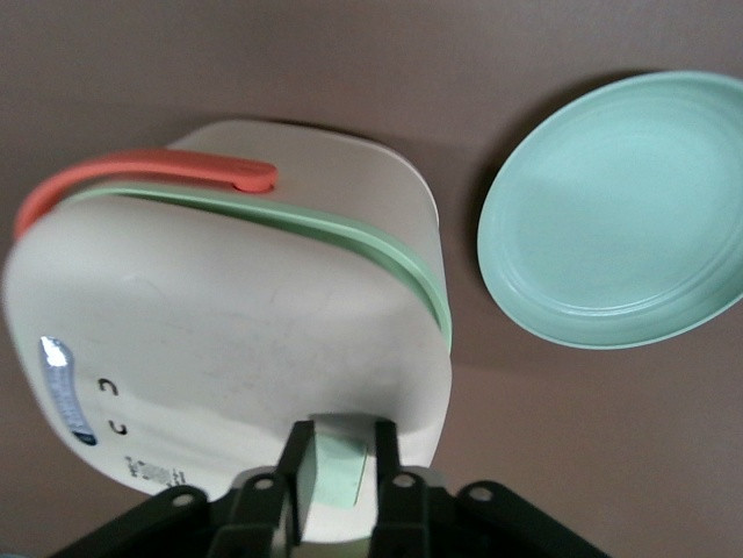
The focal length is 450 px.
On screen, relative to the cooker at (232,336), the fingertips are lower.
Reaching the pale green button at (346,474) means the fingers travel 0.3cm to the left, 3.2cm down and 2.7cm forward.
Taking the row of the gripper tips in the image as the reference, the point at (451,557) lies below it.
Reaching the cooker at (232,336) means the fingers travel 4.2cm to the left, 3.2cm up and 1.1cm forward.
